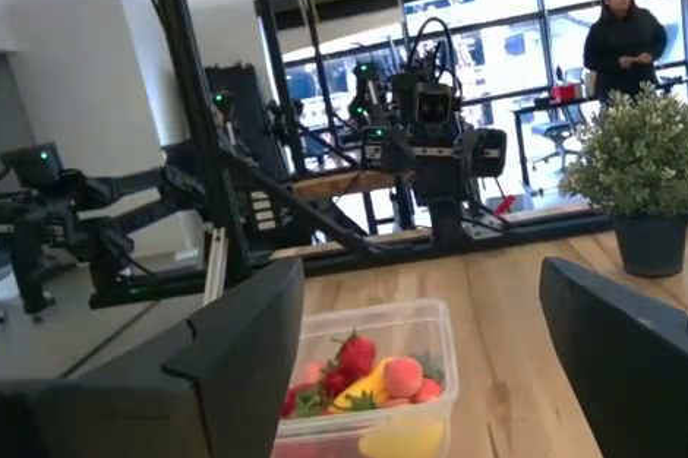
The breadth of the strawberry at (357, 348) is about 33 millimeters.
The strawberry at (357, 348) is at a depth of 418 millimeters.
